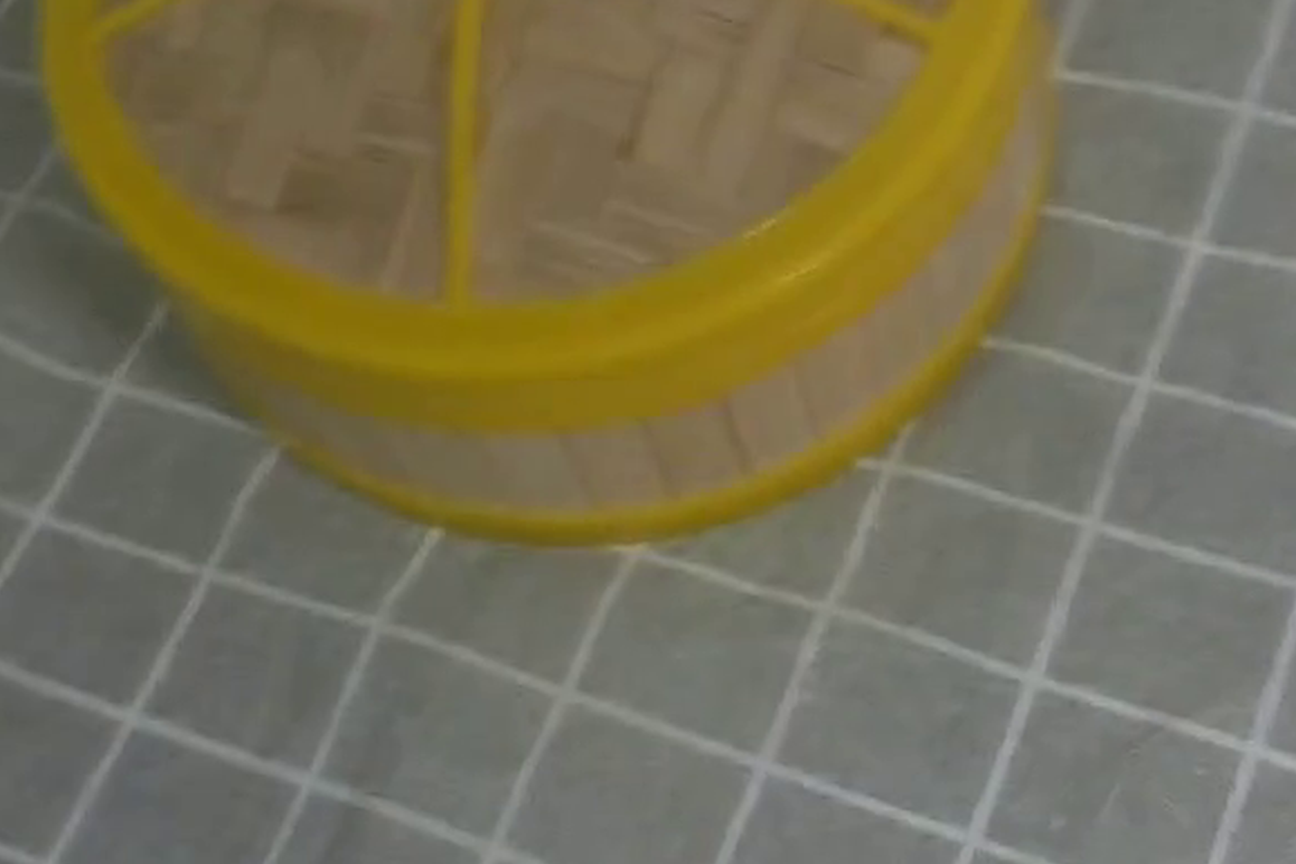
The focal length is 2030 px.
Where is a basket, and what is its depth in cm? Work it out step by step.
Location: (652, 435)
Opposite edges: (81, 176), (1046, 176)
Size in the image = 1046 - 81 = 965 px
Actual size: about 21.8 cm
Distance from the camera = focal length * actual size / size in the image = 2030 * 21.8 / 965 = 45.9 cm
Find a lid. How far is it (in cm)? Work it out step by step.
Location: (518, 52)
Opposite edges: (81, 176), (1046, 176)
Size in the image = 1046 - 81 = 965 px
Actual size: about 21.8 cm
Distance from the camera = focal length * actual size / size in the image = 2030 * 21.8 / 965 = 45.9 cm
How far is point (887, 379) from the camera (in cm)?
45.7
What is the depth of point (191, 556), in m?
0.507
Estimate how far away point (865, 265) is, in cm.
42.1
